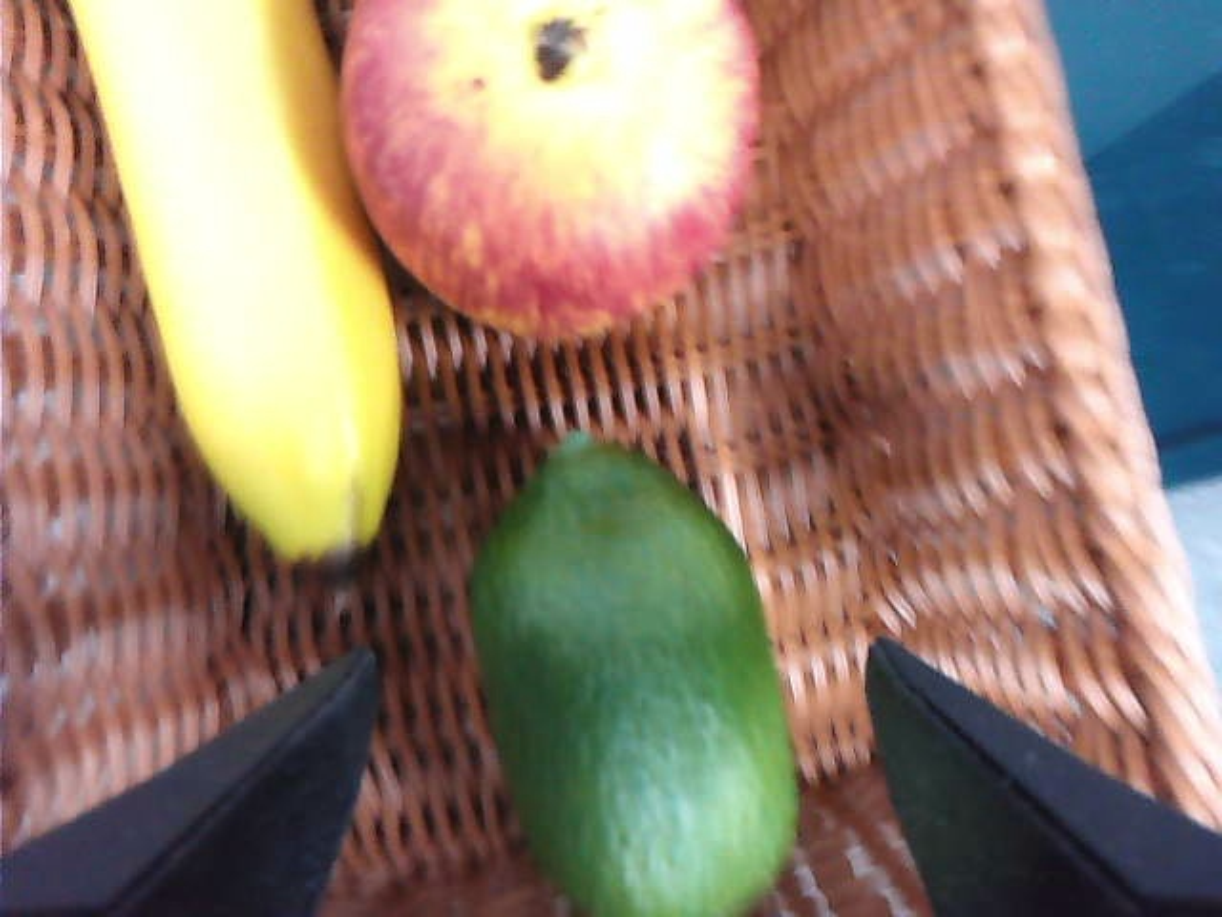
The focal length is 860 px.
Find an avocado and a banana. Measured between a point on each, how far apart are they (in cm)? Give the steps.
Avocado: pixel (634, 690), depth ≈ 13.3 cm
Banana: pixel (251, 268), depth ≈ 14.6 cm
Difference across the image ≈ 9.3 cm
Depth difference = 14.6 − 13.3 = 1.3 cm
Straight-line distance = √(difference across the image² + depth difference²) = √(9.3² + 1.3²) = 9.4 cm
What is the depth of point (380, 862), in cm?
18.2
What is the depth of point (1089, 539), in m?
0.144
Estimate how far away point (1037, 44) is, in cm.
14.9
